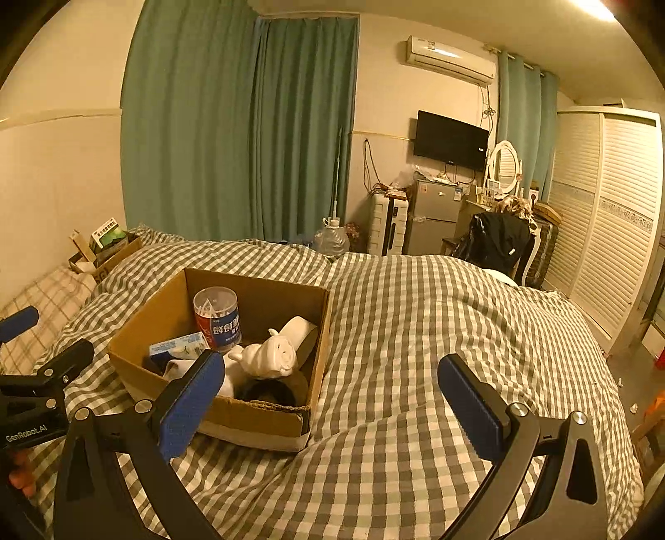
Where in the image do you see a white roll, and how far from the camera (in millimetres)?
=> (298, 330), 297 mm
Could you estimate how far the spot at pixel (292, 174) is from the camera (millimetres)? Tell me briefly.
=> About 2196 mm.
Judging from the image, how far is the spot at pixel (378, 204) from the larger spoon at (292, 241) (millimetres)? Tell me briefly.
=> The camera can't see the larger spoon from here.
